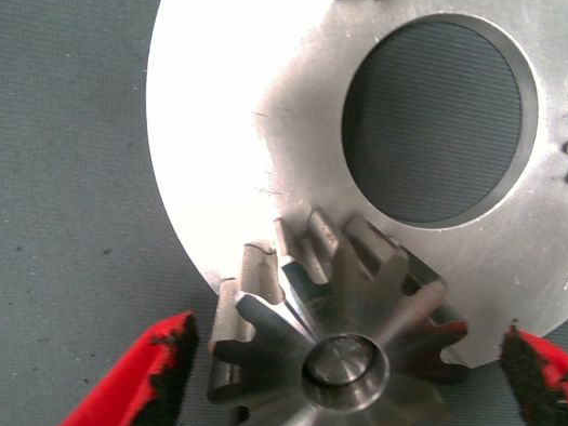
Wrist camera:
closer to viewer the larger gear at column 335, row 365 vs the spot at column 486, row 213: The larger gear at column 335, row 365
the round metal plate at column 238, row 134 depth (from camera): 4 inches
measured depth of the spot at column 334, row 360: 3 inches
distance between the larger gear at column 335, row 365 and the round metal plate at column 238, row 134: 2 inches
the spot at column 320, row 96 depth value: 4 inches
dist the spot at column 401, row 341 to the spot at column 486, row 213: 2 inches
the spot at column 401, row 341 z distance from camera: 3 inches
